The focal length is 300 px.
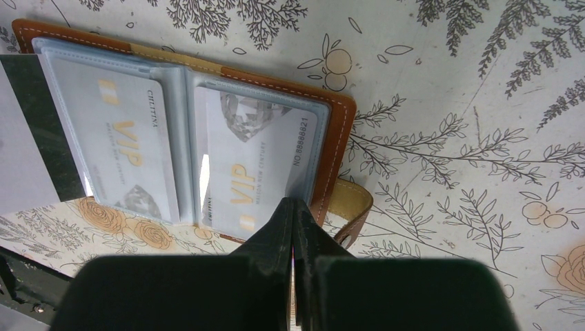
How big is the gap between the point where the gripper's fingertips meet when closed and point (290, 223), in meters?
0.040

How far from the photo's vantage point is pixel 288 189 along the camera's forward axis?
144 mm

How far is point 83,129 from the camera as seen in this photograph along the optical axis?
14.9cm

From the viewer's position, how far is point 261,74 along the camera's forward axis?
12.4cm

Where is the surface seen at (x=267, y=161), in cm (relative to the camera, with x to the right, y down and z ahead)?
(-1.3, -0.3, 13.8)

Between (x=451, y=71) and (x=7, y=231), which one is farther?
(x=7, y=231)

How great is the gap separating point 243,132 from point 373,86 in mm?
58

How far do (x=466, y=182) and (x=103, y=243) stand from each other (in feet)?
0.815

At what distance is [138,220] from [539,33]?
227 millimetres

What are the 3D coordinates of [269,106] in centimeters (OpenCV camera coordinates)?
(-1.1, -2.5, 12.1)

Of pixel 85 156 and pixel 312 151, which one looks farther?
pixel 85 156

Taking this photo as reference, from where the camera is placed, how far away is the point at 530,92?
4.09 inches

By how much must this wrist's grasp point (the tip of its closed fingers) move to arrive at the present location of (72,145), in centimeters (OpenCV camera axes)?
(-11.8, -3.1, 0.8)

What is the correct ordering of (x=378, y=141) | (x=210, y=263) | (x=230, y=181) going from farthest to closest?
(x=230, y=181) > (x=378, y=141) > (x=210, y=263)

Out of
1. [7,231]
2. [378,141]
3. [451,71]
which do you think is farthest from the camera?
[7,231]

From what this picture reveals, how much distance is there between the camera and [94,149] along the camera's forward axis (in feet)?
0.509

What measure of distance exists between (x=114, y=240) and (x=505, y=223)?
0.248 metres

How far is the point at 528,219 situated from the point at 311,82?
113mm

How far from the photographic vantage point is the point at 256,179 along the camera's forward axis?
14.5 centimetres

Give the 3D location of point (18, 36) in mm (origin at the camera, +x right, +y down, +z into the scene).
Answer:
(-127, -61, 136)

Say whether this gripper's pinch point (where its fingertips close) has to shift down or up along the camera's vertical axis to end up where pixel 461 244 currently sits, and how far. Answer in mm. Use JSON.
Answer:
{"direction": "down", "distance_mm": 19}

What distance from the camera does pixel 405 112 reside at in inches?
4.66

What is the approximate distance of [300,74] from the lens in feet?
0.396

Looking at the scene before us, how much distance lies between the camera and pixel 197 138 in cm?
13.9

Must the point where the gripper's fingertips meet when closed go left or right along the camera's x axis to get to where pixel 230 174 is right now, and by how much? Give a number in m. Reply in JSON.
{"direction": "left", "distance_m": 0.031}

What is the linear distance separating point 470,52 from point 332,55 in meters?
0.048

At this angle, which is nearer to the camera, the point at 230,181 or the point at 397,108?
the point at 397,108
